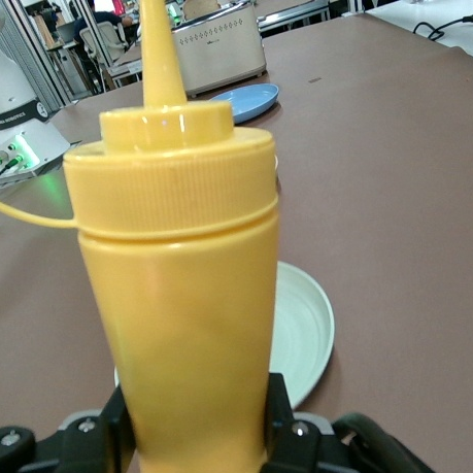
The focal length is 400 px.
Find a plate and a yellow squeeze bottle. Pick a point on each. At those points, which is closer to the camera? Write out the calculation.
Plate: at (303, 337), depth ≈ 34.5 cm
Yellow squeeze bottle: at (174, 195), depth ≈ 8.5 cm
Comparison: 8.5 < 34.5
Closer to the camera: yellow squeeze bottle
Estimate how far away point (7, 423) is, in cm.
37.6
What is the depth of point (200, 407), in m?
0.11
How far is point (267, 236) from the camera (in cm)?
10.0
